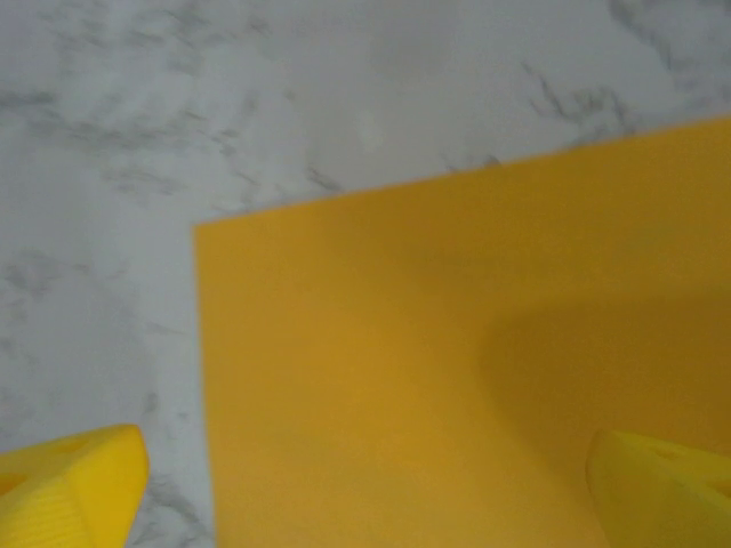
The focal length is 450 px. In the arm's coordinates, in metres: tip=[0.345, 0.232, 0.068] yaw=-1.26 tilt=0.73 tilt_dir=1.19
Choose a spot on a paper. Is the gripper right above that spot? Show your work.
Paper: pixel (423, 347)
Spot straight below the gripper: (466, 398)
Gap right in the image ≈ -0.014 m
Gap up in the image ≈ 0.014 m
Image right, in the arm's axes = (cos(yaw), sin(yaw)) = (cos(-1.26), sin(-1.26)) = (0.306, -0.952)
Image up, in the arm's axes = (-sin(yaw), cos(yaw)) = (0.952, 0.306)
Move = gap right × image right + gap up × image up = -0.014 × (0.306, -0.952) + 0.014 × (0.952, 0.306) = (0.009, 0.018) m
New position = tip + move = (0.345, 0.232) + (0.009, 0.018) = (0.354, 0.250) m
Distance to move = √(0.009² + 0.018²) = 0.02012 m
Lined up (within 0.02 m)? 0.02012 ≥ 0.02, so no
